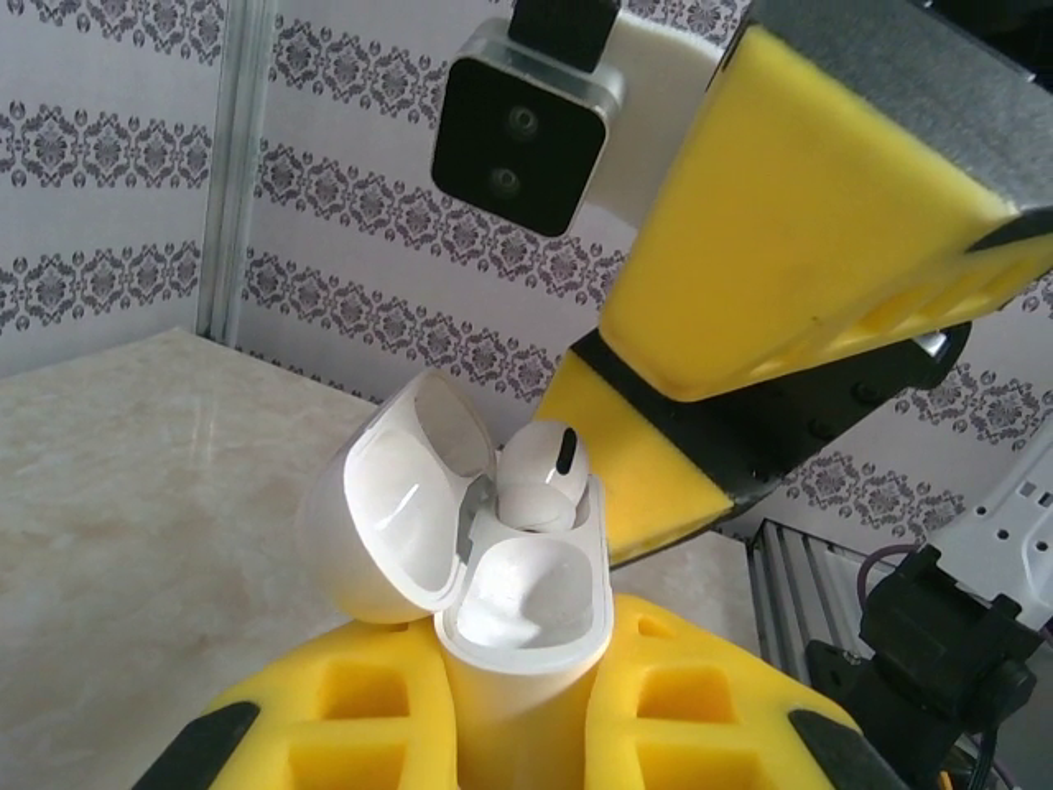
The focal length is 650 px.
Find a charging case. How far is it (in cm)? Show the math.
Location: (403, 542)
Edges: (337, 454), (608, 638)
Span in the image = sqrt((608 - 337)**2 + (638 - 454)**2) = 328 px
Actual span ~ 3.7 cm
Depth = focal length * actual span / span in the image = 650 * 3.7 / 328 = 7.3 cm
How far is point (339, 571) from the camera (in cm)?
6.9
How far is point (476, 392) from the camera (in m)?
0.781
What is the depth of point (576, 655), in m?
0.070
